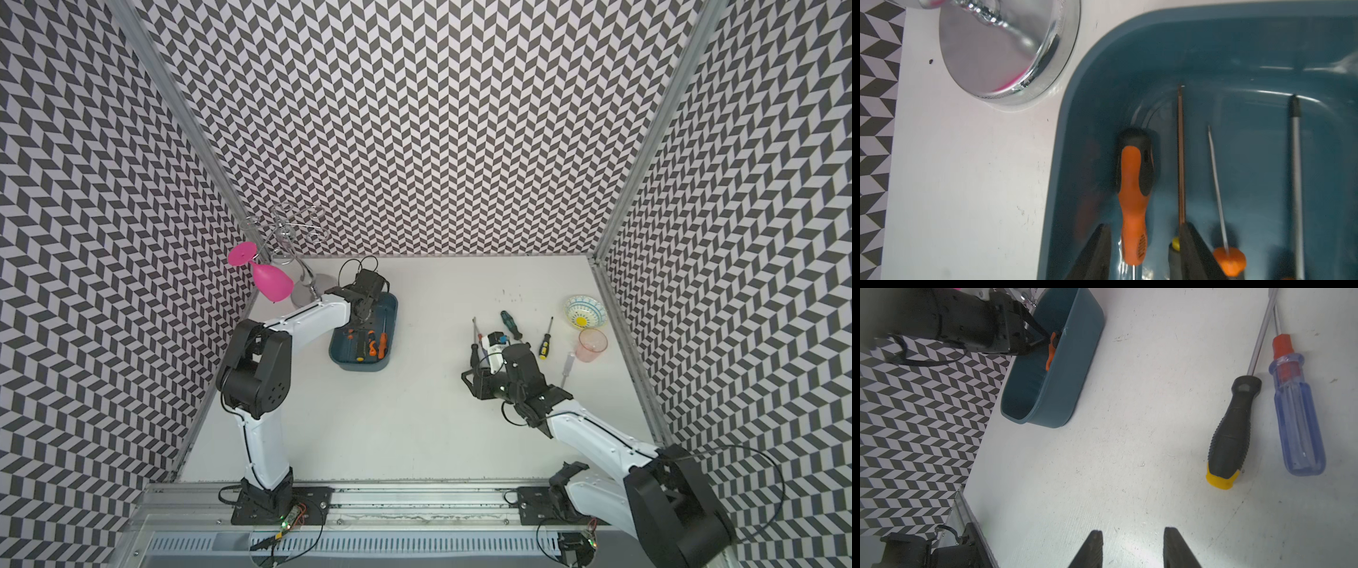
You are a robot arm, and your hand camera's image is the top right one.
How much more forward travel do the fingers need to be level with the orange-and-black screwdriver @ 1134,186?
About 2.9cm

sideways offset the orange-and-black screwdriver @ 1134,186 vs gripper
Right: 0.1cm

